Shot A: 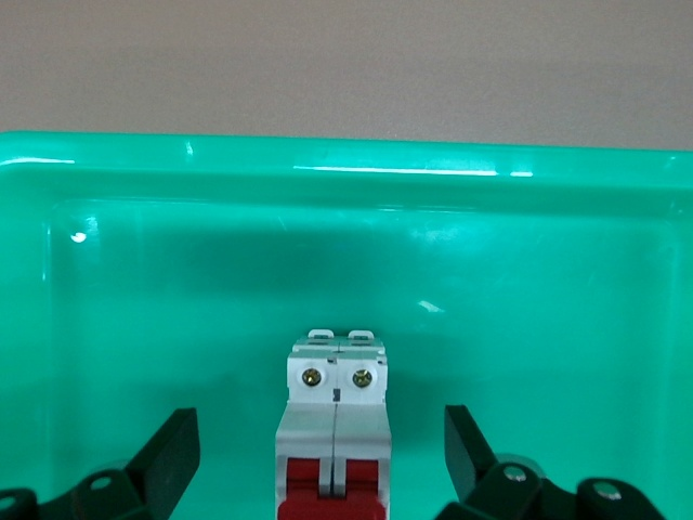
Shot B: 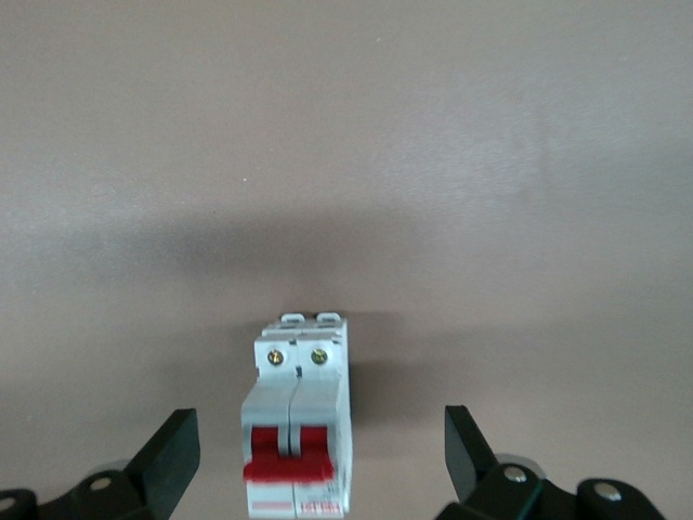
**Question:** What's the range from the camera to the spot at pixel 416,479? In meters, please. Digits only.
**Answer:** 0.216

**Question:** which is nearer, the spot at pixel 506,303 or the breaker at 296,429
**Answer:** breaker at 296,429

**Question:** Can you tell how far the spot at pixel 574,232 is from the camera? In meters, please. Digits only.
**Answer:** 0.195

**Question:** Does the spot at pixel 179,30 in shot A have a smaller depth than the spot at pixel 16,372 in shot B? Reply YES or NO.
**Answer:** YES

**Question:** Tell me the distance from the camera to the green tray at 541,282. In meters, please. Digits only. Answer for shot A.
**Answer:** 0.186

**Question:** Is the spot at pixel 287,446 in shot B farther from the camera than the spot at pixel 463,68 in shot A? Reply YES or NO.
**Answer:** NO

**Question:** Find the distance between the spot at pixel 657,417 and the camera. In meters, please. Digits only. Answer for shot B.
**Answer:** 0.204

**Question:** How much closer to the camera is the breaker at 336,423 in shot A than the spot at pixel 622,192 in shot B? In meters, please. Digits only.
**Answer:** 0.053

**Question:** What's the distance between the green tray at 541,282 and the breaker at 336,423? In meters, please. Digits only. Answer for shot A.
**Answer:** 0.112

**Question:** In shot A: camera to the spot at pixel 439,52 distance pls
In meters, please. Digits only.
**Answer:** 0.179

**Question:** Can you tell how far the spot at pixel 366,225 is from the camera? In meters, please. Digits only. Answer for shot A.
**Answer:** 0.185

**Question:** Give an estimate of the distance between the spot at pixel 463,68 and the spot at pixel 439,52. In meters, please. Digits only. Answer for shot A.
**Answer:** 0.013

